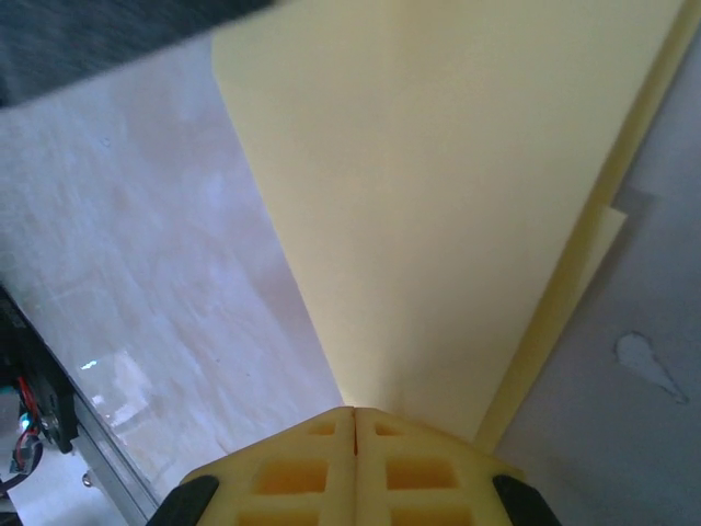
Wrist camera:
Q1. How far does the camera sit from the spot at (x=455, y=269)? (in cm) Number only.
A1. 8.0

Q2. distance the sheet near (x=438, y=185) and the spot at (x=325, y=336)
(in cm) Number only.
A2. 5.0

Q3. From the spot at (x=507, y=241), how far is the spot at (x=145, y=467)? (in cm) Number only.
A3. 23.6

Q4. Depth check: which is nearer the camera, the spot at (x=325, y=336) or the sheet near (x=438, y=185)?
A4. sheet near (x=438, y=185)

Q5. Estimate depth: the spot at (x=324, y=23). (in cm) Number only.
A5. 8.5

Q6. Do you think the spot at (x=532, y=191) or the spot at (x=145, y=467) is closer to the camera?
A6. spot at (x=532, y=191)

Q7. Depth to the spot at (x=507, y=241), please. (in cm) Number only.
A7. 7.2

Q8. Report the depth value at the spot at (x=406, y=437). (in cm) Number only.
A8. 7.6

